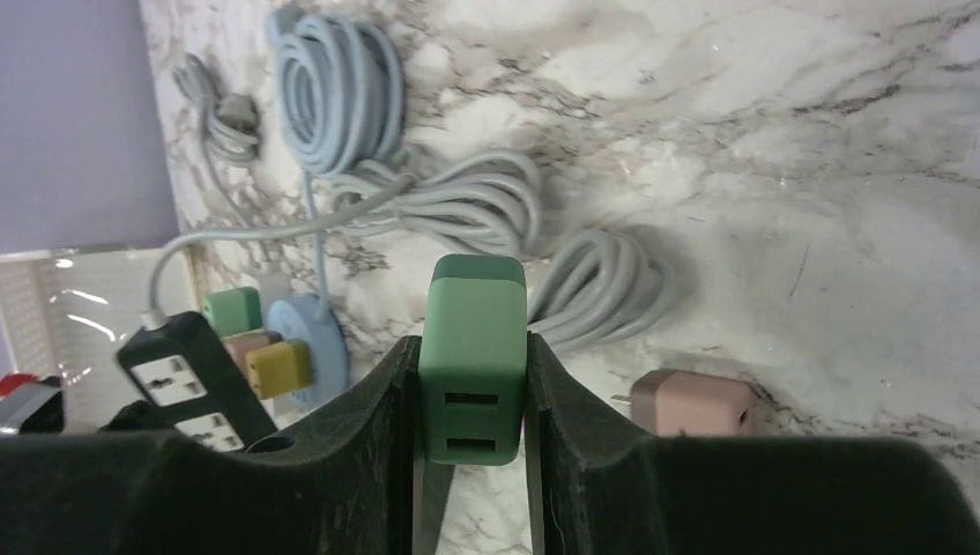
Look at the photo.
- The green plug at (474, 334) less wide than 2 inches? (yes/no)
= yes
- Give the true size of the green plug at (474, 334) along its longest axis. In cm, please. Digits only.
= 5.5
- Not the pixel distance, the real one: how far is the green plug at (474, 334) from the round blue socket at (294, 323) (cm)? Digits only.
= 37.9
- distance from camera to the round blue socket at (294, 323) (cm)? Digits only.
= 45.5
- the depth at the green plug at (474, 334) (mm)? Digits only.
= 120
